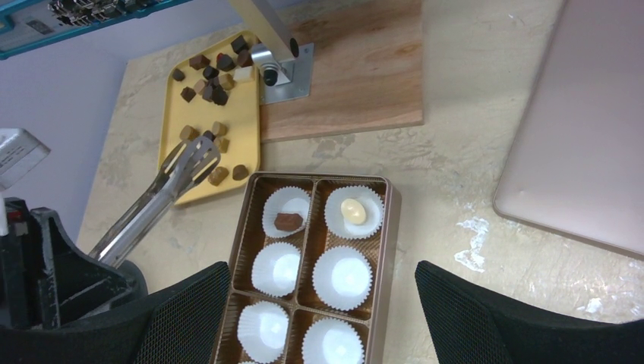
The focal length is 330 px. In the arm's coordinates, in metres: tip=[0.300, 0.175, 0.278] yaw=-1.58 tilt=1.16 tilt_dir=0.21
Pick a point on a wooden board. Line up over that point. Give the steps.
Wooden board: at (365, 98)
Going straight down, the gripper lands at: (428, 295)
Offset right in the image ≈ -0.051 m
Offset up in the image ≈ 0.268 m
Image right, in the arm's axes = (cos(yaw), sin(yaw)) = (cos(-1.58), sin(-1.58)) = (-0.009, -1.000)
Image up, in the arm's axes = (-sin(yaw), cos(yaw)) = (1.000, -0.009)
Move = offset right * image right + offset up * image up = -0.051 * (-0.009, -1.000) + 0.268 * (1.000, -0.009) = (0.268, 0.049) m
Goal = tip + move = (0.300, 0.175) + (0.268, 0.049) = (0.568, 0.224) m
Distance to move = sqrt(0.268^2 + 0.049^2) = 0.272 m
Already lined up (within 0.02 m)? 0.272 >= 0.02, so no
